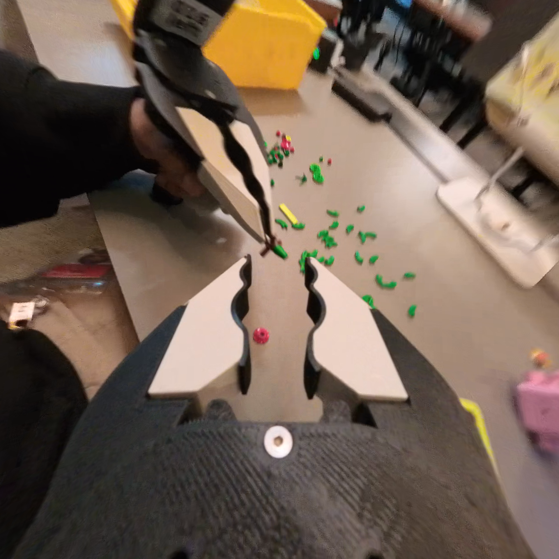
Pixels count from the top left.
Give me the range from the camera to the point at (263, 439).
About 5.0 cm from the camera.
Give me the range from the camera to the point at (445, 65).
About 148.7 cm from the camera.
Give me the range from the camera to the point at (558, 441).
About 23.5 cm from the camera.
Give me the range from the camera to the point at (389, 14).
About 373.7 cm from the camera.
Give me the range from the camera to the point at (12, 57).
About 17.4 cm from the camera.
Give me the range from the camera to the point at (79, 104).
About 18.2 cm from the camera.
